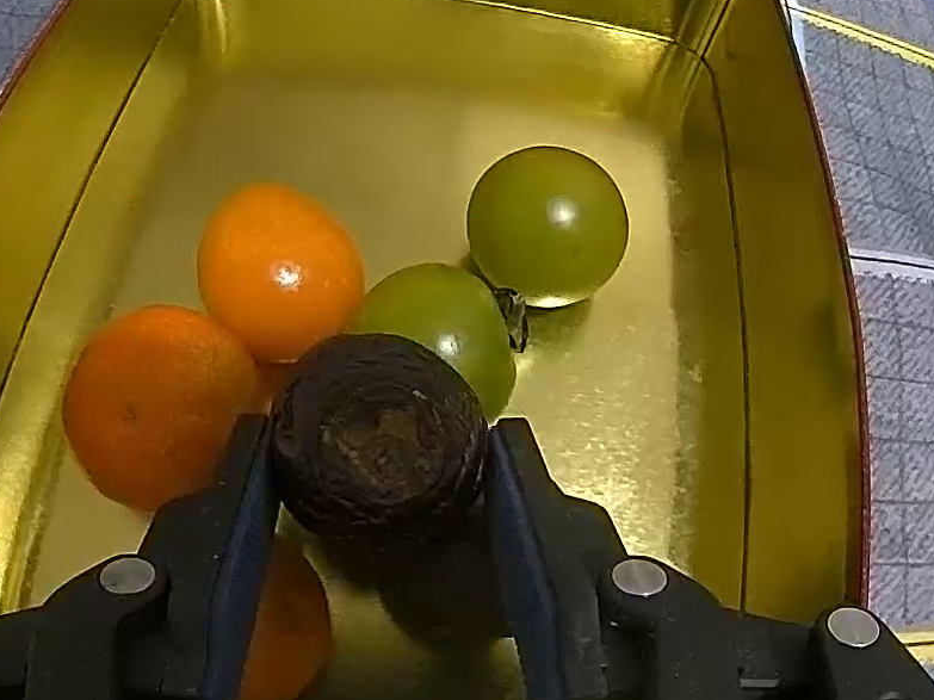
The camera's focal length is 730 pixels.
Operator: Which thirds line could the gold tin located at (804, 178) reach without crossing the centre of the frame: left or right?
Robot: right
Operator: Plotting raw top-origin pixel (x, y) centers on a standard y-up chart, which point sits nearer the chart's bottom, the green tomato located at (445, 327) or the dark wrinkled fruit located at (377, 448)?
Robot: the green tomato
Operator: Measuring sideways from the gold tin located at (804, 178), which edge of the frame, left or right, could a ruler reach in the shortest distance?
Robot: right
